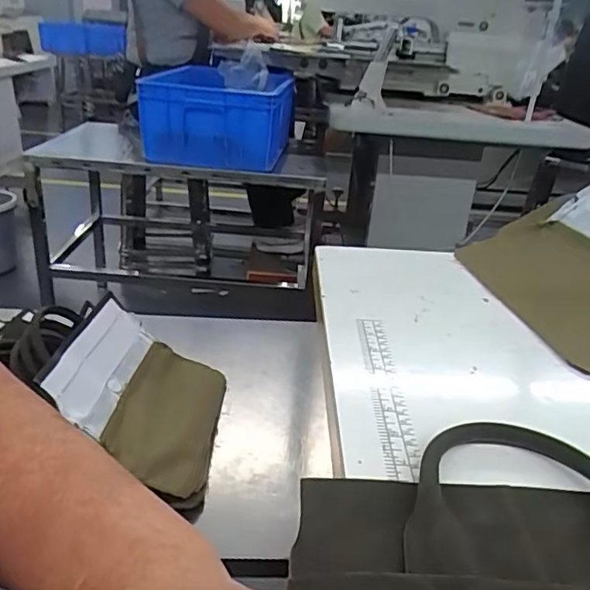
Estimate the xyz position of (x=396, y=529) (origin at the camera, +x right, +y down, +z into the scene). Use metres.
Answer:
(0.050, 0.116, 0.283)

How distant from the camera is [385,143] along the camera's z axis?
1723 millimetres

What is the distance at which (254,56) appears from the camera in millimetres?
1667

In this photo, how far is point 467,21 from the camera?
2304mm

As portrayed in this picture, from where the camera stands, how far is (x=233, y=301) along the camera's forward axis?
1.83 m

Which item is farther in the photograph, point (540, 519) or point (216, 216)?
point (216, 216)

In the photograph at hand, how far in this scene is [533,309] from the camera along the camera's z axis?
0.58m

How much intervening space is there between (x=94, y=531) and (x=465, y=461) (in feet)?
0.70

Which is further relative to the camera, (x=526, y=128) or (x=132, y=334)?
(x=526, y=128)

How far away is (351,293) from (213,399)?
0.33 meters

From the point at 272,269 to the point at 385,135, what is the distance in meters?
0.86

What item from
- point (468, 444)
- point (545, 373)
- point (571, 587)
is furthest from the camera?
point (545, 373)

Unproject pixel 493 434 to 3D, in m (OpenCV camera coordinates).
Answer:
(0.124, 0.087, 0.355)

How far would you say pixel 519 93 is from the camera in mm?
1933

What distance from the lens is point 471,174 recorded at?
6.717 ft

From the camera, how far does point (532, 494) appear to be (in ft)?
1.05

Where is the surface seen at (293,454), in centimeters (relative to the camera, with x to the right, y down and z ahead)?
(-0.1, 20.2, 71.9)

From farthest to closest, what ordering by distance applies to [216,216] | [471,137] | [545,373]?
[216,216] > [471,137] > [545,373]

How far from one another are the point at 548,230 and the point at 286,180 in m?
0.92

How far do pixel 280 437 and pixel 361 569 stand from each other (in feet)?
1.62

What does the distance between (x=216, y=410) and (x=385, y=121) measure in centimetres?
115.7

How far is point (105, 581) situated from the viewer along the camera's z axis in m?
0.21

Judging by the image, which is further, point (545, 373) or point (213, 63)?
point (213, 63)
